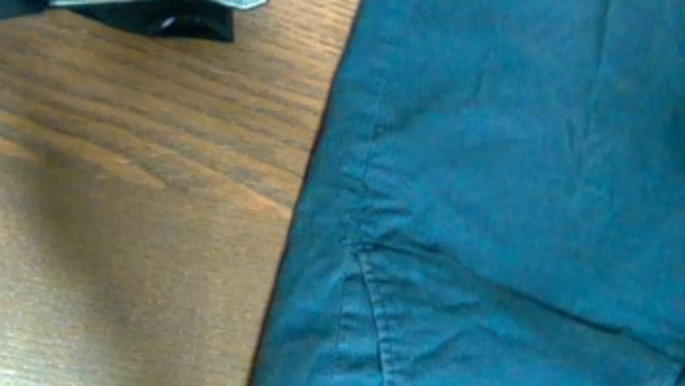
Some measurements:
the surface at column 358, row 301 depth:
34 centimetres
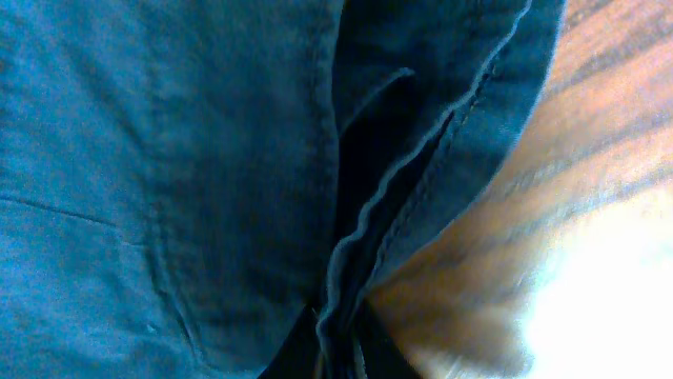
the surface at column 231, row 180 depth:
11 centimetres
